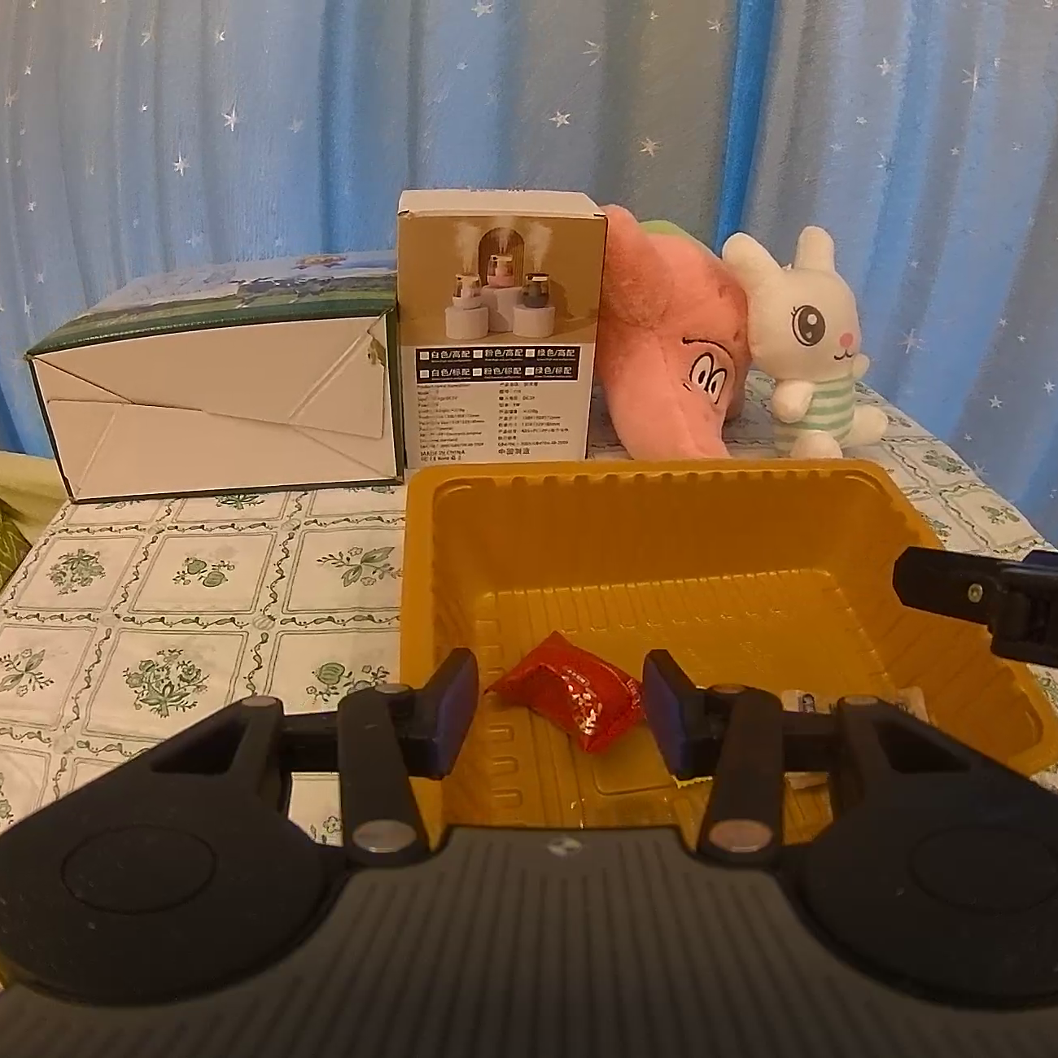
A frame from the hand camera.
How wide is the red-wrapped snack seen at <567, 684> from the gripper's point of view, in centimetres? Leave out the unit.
3
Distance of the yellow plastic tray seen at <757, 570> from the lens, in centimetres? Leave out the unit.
35
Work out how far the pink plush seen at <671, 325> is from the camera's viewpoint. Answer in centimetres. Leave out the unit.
42
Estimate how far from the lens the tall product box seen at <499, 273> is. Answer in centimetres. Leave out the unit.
36
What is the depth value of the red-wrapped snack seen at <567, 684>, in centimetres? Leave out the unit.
25
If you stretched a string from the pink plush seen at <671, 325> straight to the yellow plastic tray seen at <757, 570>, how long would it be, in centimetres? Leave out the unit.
19
